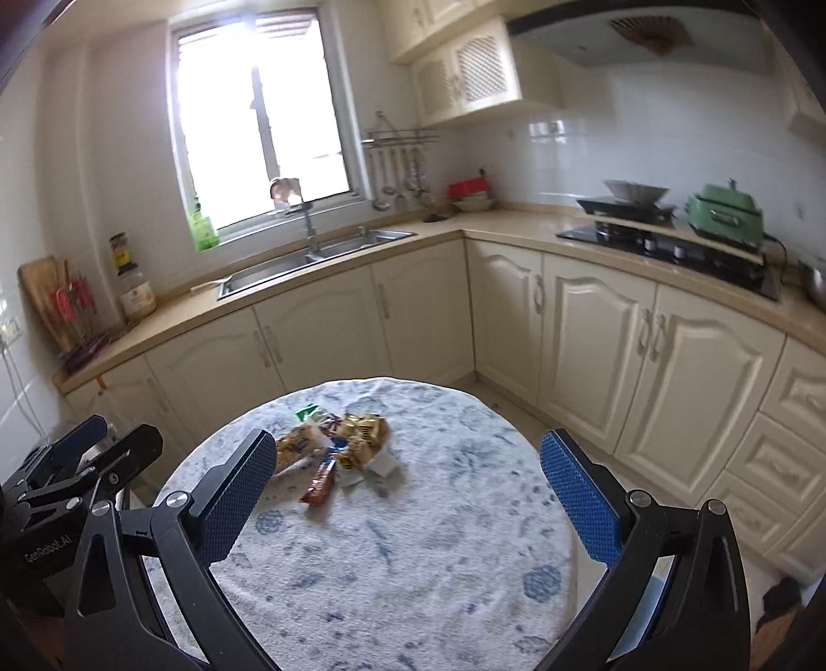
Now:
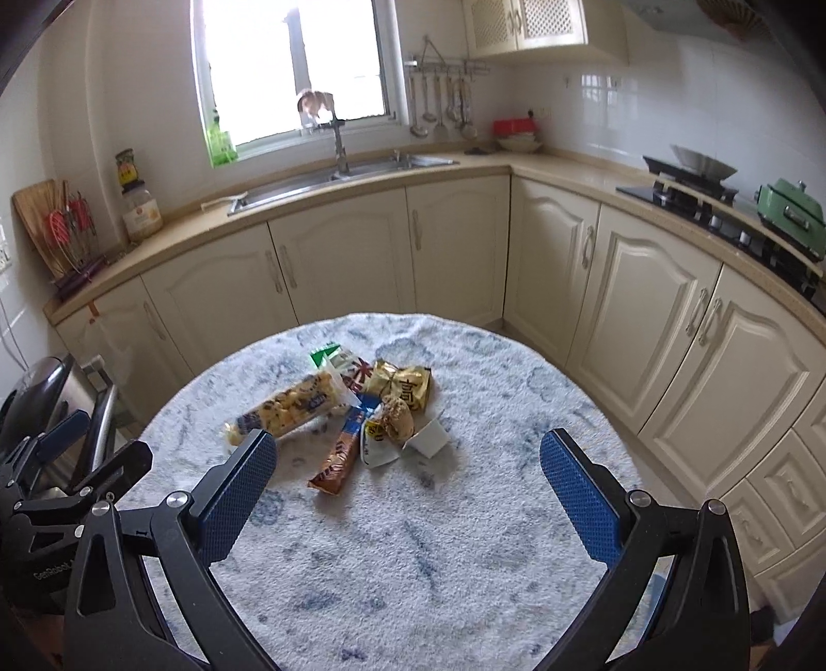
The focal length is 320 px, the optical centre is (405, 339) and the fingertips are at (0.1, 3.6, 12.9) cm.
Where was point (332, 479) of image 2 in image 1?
[316, 496]
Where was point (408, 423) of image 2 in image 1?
[366, 454]
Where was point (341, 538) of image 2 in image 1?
[324, 535]
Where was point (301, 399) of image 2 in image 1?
[291, 444]
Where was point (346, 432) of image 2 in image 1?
[324, 464]
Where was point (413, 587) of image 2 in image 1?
[375, 564]
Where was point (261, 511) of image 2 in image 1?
[266, 524]
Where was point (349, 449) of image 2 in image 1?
[327, 475]
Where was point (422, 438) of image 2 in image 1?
[377, 463]
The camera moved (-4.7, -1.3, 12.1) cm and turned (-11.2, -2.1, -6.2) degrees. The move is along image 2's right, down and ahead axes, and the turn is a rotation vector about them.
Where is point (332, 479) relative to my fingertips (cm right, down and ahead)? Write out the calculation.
In image 1: (316, 496)
Lens distortion: too large to triangulate
Depth: about 24.7 cm
Right of the camera: about -6.2 cm
Down from the camera: about 11.9 cm
From the fingertips = (right, down, depth) - fingertips = (-6.2, 11.9, 24.7) - (0.1, 3.6, 12.9) = (-6.3, 8.3, 11.8) cm
Between the fingers? no
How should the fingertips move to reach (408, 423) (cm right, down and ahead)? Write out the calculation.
In image 1: (366, 454)
Lens distortion: too large to triangulate
Depth: about 28.3 cm
Right of the camera: about 0.2 cm
Down from the camera: about 7.6 cm
From the fingertips = (right, down, depth) - fingertips = (0.2, 7.6, 28.3) - (0.1, 3.6, 12.9) = (0.1, 4.0, 15.4) cm
Between the fingers? no
